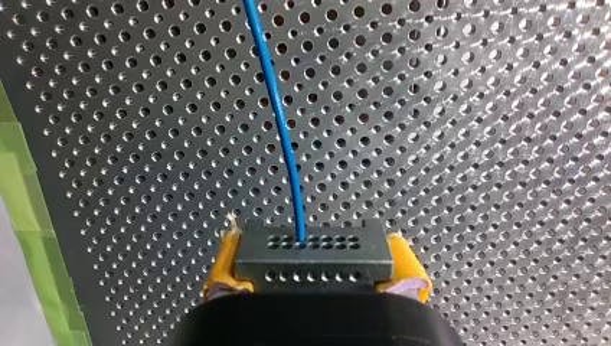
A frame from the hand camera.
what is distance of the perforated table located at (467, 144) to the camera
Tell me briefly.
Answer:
14.2 in or so.
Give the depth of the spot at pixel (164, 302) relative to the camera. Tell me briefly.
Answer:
Estimated at 17.7 in.
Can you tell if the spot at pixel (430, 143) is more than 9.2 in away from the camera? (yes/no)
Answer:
yes
